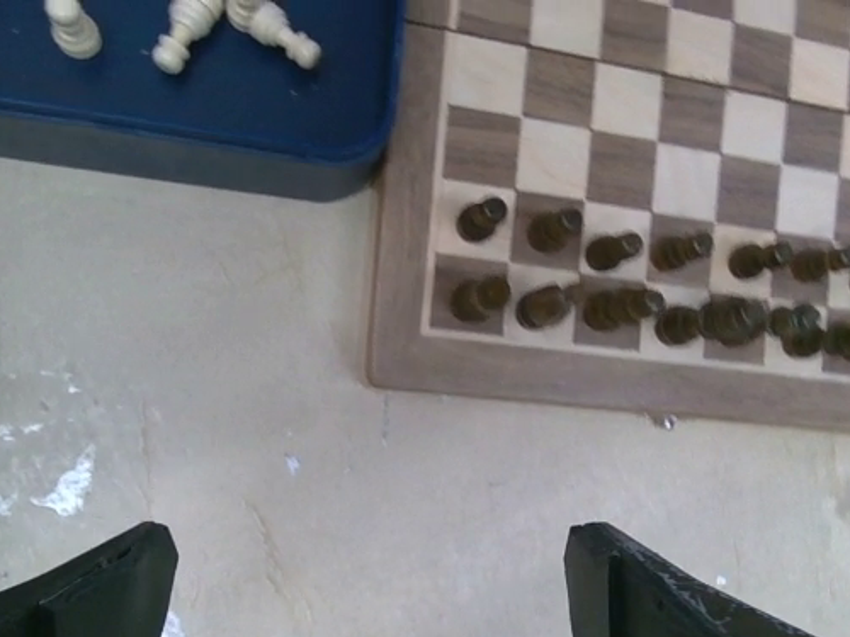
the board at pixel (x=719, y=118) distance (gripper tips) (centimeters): 26.6
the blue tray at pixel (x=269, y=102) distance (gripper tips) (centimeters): 21.8
